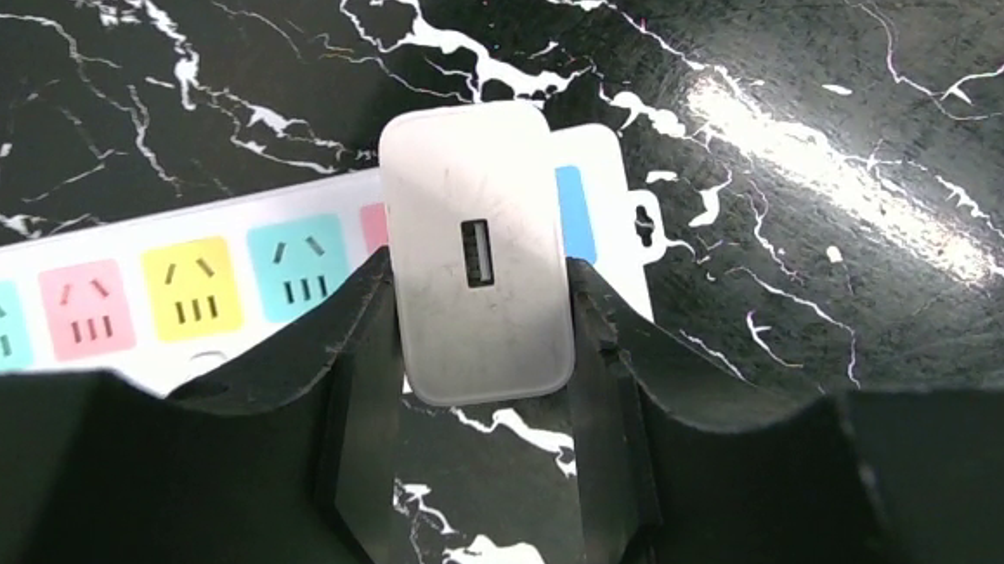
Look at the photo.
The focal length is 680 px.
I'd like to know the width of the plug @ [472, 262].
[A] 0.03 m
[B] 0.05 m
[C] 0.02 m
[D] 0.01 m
A
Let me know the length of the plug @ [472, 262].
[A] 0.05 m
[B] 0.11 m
A
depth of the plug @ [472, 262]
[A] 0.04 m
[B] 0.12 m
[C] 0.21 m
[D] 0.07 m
B
